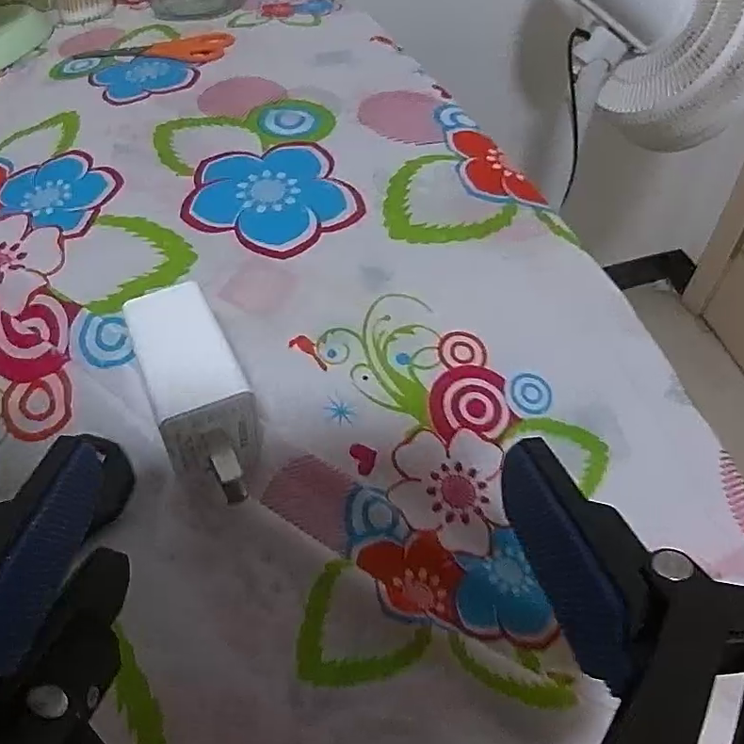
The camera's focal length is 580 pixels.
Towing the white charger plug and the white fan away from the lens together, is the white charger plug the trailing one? yes
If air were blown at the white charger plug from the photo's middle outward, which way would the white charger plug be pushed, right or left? left
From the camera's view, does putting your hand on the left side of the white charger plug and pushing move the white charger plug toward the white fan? yes
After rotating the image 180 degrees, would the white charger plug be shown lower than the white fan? no
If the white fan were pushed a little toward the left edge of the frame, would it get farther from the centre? no
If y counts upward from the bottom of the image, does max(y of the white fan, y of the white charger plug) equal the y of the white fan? yes
